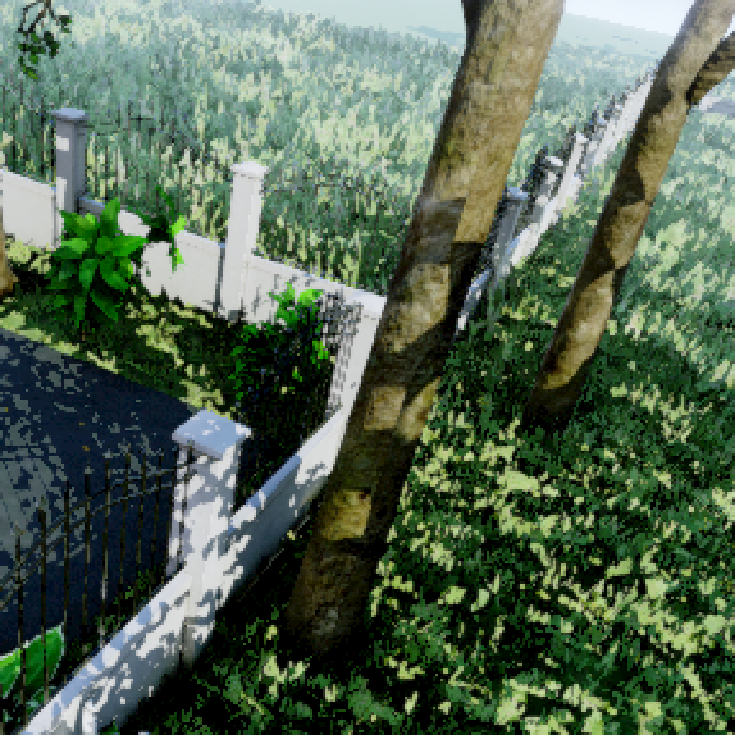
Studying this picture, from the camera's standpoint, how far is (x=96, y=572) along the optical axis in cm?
795

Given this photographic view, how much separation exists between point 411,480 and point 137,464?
11.0 feet

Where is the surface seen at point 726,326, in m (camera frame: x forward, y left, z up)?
(16.85, -6.85, 0.66)

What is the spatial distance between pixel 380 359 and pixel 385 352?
8 cm

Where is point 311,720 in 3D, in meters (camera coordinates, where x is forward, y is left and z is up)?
(6.64, 0.48, -3.02)

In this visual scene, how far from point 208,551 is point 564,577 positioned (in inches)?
165

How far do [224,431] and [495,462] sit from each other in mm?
5432

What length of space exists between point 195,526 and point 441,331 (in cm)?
242

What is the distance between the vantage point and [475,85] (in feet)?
18.2

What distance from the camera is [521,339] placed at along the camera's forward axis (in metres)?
14.8

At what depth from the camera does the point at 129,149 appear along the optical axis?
64.0 ft

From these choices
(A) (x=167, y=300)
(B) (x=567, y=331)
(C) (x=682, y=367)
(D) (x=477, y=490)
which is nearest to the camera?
(D) (x=477, y=490)

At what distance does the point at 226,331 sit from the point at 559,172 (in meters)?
9.55

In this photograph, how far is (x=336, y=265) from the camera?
50.0ft

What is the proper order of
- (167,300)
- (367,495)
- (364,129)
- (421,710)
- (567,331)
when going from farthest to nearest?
1. (364,129)
2. (167,300)
3. (567,331)
4. (421,710)
5. (367,495)

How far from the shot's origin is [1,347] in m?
11.5

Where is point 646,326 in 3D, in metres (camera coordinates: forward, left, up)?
(16.12, -5.13, 0.65)

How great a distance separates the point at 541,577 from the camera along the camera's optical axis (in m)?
8.66

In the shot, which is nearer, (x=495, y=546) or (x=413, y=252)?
(x=413, y=252)

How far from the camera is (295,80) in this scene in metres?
28.9

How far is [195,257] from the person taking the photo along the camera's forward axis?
13.5 metres

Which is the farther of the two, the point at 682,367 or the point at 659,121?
the point at 682,367

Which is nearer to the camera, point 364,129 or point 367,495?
point 367,495
